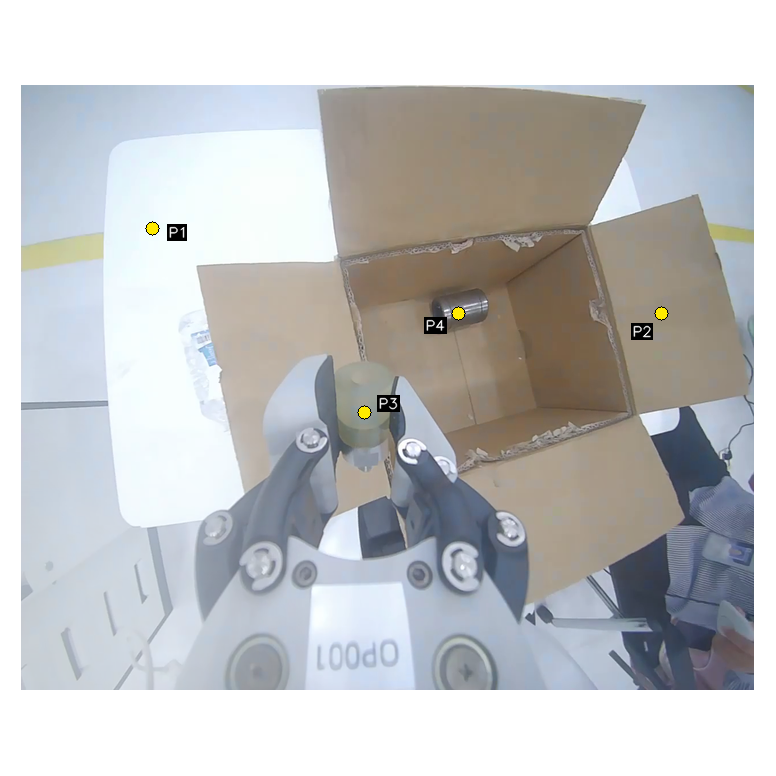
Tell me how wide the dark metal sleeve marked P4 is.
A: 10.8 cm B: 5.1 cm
B: 5.1 cm

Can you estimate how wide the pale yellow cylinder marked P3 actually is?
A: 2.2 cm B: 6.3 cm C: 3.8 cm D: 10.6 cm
A: 2.2 cm

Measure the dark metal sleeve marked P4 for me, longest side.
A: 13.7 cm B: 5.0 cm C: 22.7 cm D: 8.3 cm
D: 8.3 cm

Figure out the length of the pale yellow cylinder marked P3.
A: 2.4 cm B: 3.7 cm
B: 3.7 cm

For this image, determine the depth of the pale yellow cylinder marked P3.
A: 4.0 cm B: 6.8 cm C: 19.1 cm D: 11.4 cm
D: 11.4 cm

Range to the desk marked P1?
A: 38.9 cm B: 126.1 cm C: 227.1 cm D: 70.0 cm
A: 38.9 cm

